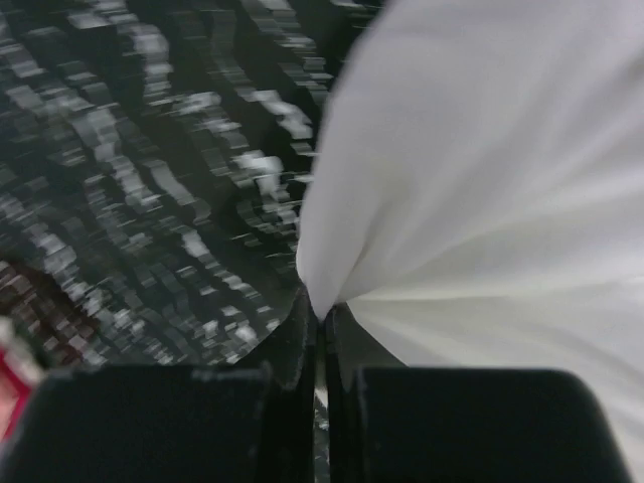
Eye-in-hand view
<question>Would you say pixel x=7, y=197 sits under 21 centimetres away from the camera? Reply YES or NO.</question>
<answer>NO</answer>
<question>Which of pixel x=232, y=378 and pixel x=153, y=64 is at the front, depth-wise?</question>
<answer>Pixel x=232, y=378</answer>
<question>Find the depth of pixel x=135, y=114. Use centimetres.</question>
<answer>32.9 centimetres</answer>
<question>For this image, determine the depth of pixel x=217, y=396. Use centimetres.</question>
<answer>3.3 centimetres</answer>
